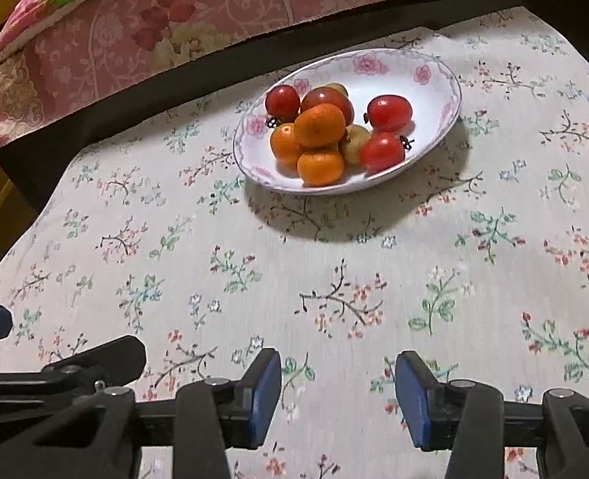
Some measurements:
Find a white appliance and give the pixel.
White appliance not visible
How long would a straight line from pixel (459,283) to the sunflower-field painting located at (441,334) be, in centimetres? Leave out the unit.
Not found
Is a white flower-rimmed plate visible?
Yes
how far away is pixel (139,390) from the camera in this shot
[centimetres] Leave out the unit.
27.6
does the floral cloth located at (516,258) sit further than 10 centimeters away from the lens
Yes
